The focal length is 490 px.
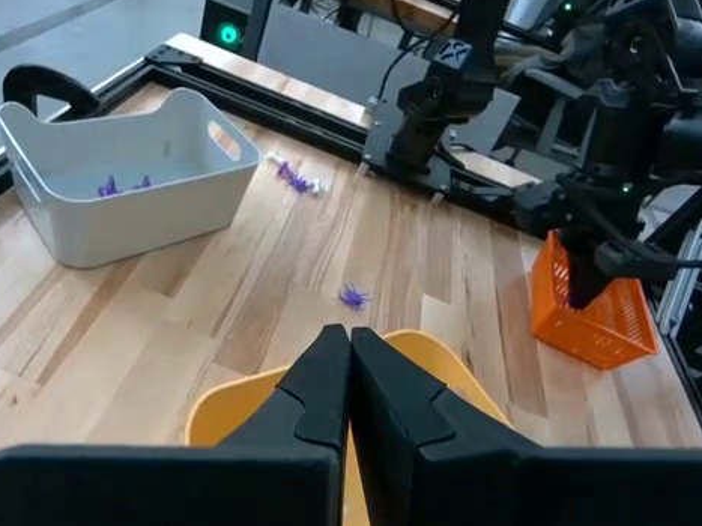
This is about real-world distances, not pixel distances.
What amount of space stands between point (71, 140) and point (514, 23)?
167.2cm

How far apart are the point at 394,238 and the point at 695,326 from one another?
0.484 m

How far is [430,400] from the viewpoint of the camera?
7.1 cm

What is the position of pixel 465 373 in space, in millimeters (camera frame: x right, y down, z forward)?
(80, 78, 351)

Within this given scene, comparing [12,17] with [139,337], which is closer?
[139,337]

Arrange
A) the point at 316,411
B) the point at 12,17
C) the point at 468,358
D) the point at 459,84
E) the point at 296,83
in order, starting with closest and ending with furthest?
the point at 316,411, the point at 468,358, the point at 459,84, the point at 296,83, the point at 12,17

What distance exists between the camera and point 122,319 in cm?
36.8

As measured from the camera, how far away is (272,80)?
0.755m

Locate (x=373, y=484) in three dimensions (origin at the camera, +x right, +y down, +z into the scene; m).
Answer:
(0.004, 0.037, 0.081)

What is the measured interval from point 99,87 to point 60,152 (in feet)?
0.645

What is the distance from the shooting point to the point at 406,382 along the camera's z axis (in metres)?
0.076

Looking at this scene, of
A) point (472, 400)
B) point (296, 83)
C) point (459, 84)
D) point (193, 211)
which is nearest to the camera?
point (472, 400)

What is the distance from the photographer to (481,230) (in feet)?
2.175

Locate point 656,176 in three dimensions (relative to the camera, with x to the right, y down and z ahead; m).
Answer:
(0.265, -0.075, 0.447)

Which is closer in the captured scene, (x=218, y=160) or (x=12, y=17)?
(x=218, y=160)

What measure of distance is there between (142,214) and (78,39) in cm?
256.9

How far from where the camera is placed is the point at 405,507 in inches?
2.60

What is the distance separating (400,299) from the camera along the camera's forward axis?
50.7cm

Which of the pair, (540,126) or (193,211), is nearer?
(193,211)

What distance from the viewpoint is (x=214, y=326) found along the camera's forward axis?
39.6 cm

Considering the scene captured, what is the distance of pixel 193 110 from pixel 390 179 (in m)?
0.282

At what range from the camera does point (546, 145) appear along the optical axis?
205.1cm

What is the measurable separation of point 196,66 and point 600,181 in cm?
53.1
